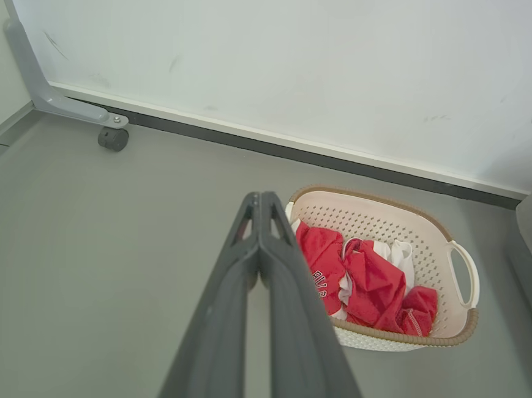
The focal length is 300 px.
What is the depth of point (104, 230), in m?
0.55
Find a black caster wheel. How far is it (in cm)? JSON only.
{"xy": [113, 137], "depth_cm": 64.4}
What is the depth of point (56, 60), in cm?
64.2
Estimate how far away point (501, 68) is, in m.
0.54
